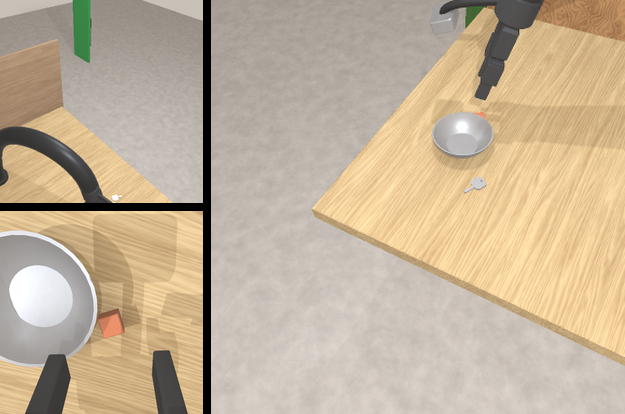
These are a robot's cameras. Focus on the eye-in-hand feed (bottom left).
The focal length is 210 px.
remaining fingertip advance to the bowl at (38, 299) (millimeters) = 87
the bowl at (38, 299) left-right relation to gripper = left
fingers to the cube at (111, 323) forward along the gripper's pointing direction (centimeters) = 7
